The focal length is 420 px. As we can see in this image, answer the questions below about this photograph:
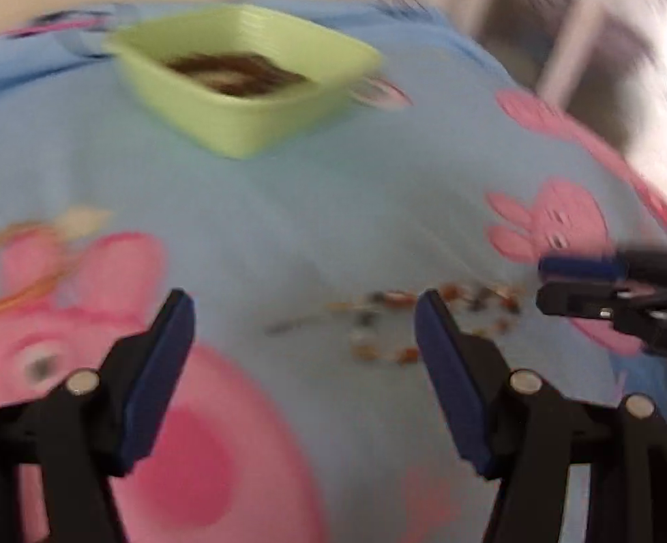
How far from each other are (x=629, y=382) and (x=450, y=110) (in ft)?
0.970

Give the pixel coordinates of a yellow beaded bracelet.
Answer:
[14, 261]

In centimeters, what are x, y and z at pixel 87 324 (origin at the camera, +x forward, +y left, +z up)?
(16.5, 10.9, -2.7)

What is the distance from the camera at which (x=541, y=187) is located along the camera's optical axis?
32.5cm

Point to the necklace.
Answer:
(408, 356)

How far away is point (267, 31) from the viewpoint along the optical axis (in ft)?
1.141

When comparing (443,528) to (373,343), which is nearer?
(443,528)

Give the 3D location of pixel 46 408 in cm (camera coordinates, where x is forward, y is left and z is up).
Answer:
(6.4, 5.4, -2.9)

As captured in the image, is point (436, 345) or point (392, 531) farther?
point (392, 531)

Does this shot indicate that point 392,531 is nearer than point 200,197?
Yes

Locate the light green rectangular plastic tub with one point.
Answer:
[243,87]

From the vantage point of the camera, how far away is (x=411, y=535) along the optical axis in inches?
5.61

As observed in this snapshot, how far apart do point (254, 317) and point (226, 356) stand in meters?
0.024

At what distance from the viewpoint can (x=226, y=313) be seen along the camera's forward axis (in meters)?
0.189

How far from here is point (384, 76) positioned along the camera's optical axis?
0.399 m

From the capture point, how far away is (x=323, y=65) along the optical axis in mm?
335

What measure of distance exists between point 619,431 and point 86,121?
1.075ft

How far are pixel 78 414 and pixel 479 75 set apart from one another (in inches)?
21.43

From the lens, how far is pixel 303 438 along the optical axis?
0.528 ft

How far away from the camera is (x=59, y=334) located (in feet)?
0.516
